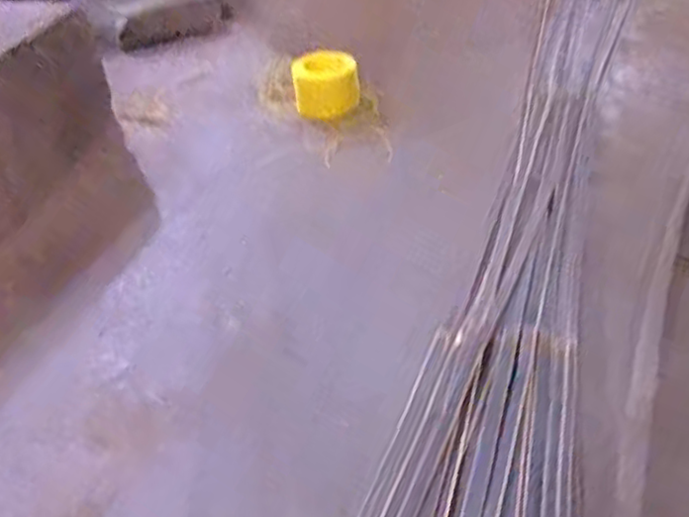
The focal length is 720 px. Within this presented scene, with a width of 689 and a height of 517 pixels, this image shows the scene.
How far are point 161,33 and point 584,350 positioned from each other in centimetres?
102.7

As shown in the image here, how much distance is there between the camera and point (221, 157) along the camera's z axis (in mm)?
1047

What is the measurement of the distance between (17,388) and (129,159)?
42.6 cm

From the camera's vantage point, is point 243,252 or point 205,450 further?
point 243,252

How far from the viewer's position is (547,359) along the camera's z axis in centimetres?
65.3

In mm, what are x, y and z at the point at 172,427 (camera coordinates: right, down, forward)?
(-159, 156, 664)

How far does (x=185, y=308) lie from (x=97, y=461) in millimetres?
197

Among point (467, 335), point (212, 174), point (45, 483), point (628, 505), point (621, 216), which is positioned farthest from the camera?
point (212, 174)

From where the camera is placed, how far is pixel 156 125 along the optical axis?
111.8 centimetres

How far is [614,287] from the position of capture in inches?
29.18

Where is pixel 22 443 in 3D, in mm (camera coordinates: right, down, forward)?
(-292, 167, 649)

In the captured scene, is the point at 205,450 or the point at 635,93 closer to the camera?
the point at 205,450

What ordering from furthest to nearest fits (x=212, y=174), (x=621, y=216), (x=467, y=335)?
(x=212, y=174) > (x=621, y=216) > (x=467, y=335)

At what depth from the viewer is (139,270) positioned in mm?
843

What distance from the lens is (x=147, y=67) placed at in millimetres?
1266

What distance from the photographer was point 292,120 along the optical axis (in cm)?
110.5

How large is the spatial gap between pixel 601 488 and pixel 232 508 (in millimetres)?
293

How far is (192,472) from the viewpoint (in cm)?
62.5

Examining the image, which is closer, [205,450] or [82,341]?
[205,450]

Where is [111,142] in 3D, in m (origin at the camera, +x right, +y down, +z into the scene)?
(-0.330, -0.165, 1.016)

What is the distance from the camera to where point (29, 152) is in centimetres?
92.4

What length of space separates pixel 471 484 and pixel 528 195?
1.390 ft

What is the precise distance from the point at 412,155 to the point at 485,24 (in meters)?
0.74
